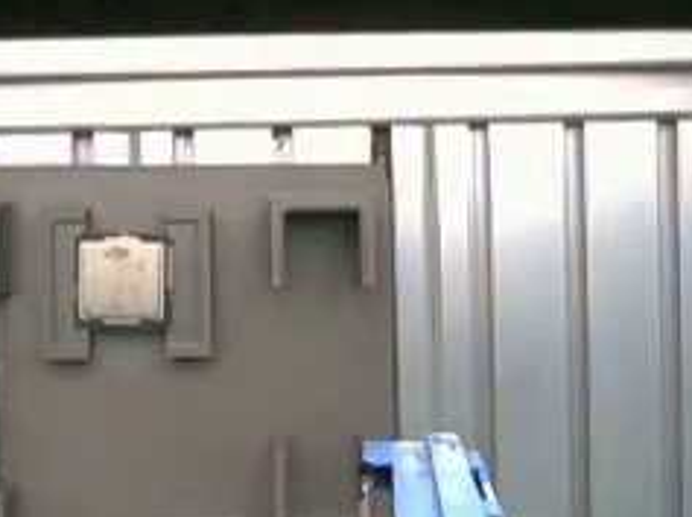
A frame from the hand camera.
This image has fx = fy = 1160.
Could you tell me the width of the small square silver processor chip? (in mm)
Something like 35 millimeters.

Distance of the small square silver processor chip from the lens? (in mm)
It's roughly 444 millimeters from the lens.

